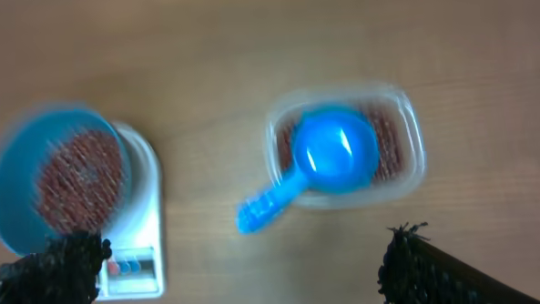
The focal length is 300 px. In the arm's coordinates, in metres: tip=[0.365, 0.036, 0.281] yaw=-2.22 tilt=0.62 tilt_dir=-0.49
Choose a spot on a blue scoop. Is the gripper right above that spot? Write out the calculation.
Blue scoop: pixel (334, 144)
Where the gripper would land: (269, 211)
Offset right in the picture ≈ 0.067 m
Offset up in the picture ≈ 0.069 m
Picture right, in the arm's axes = (cos(yaw), sin(yaw)) = (cos(-2.22), sin(-2.22)) = (-0.605, -0.797)
Picture up, in the arm's axes = (-sin(yaw), cos(yaw)) = (0.797, -0.605)
Move = offset right × picture right + offset up × picture up = 0.067 × (-0.605, -0.797) + 0.069 × (0.797, -0.605) = (0.014, -0.095) m
New position = tip + move = (0.365, 0.036) + (0.014, -0.095) = (0.379, -0.059) m
Distance to move = √(0.014² + (-0.095)²) = 0.096 m
Lined up (within 0.02 m)? 0.096 ≥ 0.02, so no
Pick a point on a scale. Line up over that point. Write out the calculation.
Scale: pixel (132, 276)
Where the gripper would land: (269, 211)
Offset right in the picture ≈ -0.174 m
Offset up in the picture ≈ -0.085 m
Picture right, in the arm's axes = (cos(yaw), sin(yaw)) = (cos(-2.22), sin(-2.22)) = (-0.605, -0.797)
Picture up, in the arm's axes = (-sin(yaw), cos(yaw)) = (0.797, -0.605)
Move = offset right × picture right + offset up × picture up = -0.174 × (-0.605, -0.797) + (-0.085) × (0.797, -0.605) = (0.038, 0.190) m
New position = tip + move = (0.365, 0.036) + (0.038, 0.190) = (0.403, 0.226) m
Distance to move = √(0.038² + 0.190²) = 0.194 m
Lined up already (within 0.02 m)? 0.194 ≥ 0.02, so no
